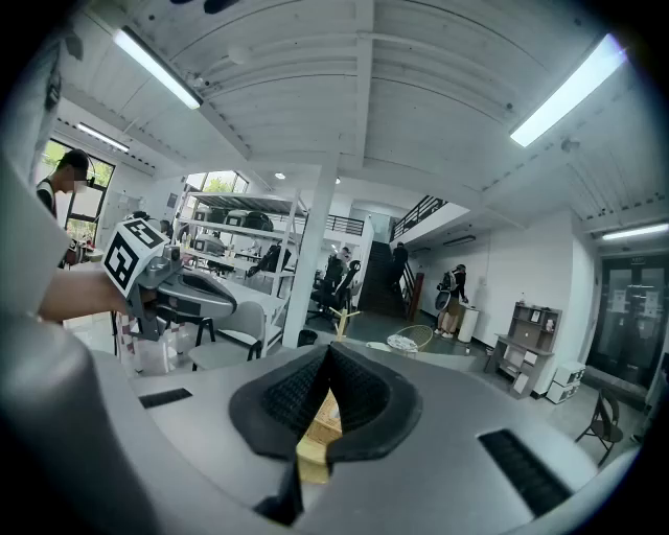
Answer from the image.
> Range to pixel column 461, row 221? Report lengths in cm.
~246.4 cm
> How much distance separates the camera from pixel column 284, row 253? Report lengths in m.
~1.644 m
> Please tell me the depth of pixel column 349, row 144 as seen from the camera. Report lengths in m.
~1.827 m
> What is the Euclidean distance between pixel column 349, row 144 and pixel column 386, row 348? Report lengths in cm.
~268.3 cm
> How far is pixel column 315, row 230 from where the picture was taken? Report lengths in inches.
~81.3 in
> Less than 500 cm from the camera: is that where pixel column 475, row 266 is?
yes
